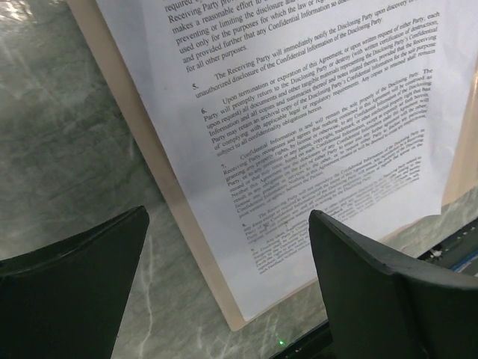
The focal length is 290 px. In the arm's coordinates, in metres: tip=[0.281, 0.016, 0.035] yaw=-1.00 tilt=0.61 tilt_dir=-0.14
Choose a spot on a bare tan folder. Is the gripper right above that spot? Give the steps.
Bare tan folder: pixel (464, 179)
Where the gripper would land: (207, 192)
Gap right in the image ≈ 0.278 m
Gap up in the image ≈ -0.043 m (as if seen from straight overhead; perspective puts the point's pixel above the landing spot)
Image right, in the arm's axes = (cos(yaw), sin(yaw)) = (cos(-1.00), sin(-1.00)) = (0.540, -0.841)
Image up, in the arm's axes = (-sin(yaw), cos(yaw)) = (0.841, 0.540)
Move = gap right × image right + gap up × image up = 0.278 × (0.540, -0.841) + (-0.043) × (0.841, 0.540) = (0.114, -0.257) m
Target = tip + move = (0.281, 0.016) + (0.114, -0.257) = (0.395, -0.241) m
Distance to move = √(0.114² + (-0.257)²) = 0.281 m
Lined up (within 0.02 m)? 0.281 ≥ 0.02, so no
